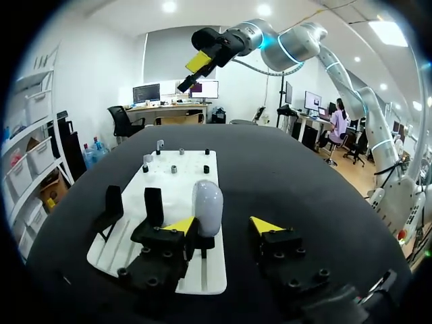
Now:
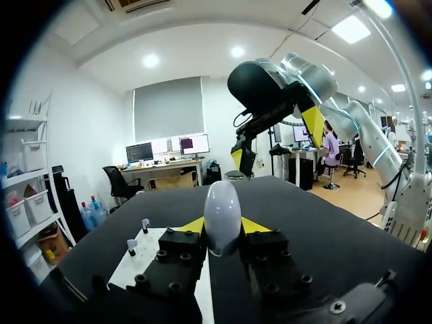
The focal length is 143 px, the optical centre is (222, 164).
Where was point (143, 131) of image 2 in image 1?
[152, 72]
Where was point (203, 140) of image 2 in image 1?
[213, 86]
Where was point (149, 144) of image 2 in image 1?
[157, 85]
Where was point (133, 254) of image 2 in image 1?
[146, 170]
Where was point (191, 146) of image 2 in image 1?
[200, 90]
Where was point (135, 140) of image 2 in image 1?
[143, 81]
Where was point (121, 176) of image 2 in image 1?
[125, 116]
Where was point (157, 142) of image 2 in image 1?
[166, 84]
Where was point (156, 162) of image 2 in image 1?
[162, 103]
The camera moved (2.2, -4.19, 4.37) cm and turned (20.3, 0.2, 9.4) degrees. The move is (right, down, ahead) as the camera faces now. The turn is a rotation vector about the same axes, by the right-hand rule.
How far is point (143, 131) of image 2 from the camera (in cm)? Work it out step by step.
Match in image 1: (152, 72)
Lens distortion: too large to triangulate
Depth ≈ 273.0 cm
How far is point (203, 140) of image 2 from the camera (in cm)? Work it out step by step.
Match in image 1: (213, 86)
Lens distortion: too large to triangulate
Depth ≈ 257.5 cm
